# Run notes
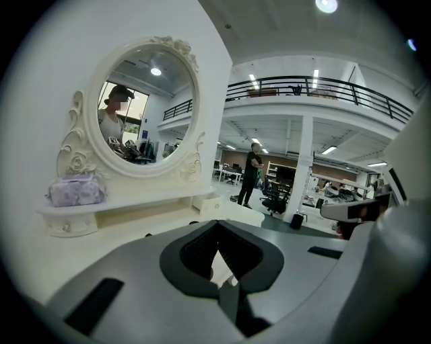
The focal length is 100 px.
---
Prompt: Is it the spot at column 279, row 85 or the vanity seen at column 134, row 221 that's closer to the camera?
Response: vanity seen at column 134, row 221

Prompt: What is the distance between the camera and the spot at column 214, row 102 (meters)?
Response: 0.62

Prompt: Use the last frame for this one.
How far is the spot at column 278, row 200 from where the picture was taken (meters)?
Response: 2.25

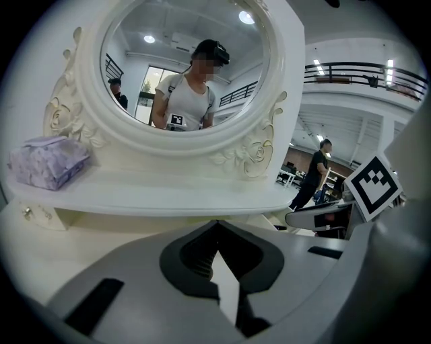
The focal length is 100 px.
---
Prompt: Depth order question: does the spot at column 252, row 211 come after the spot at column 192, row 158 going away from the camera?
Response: No

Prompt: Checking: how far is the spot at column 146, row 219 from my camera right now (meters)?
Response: 0.18

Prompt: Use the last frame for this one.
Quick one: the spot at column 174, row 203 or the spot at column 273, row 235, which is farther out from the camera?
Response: spot at column 174, row 203

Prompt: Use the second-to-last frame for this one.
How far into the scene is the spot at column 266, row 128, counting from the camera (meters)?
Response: 3.11

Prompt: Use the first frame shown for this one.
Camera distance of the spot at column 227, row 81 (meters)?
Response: 0.71

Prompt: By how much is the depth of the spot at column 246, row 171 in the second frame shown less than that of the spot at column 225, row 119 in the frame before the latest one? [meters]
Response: 2.69

